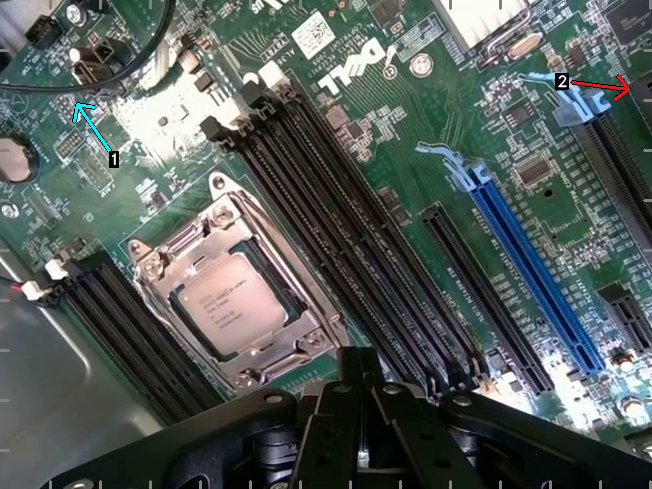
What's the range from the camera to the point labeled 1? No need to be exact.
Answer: 7 inches.
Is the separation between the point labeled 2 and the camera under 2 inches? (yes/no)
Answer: No.
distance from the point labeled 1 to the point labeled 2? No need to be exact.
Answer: 9 inches.
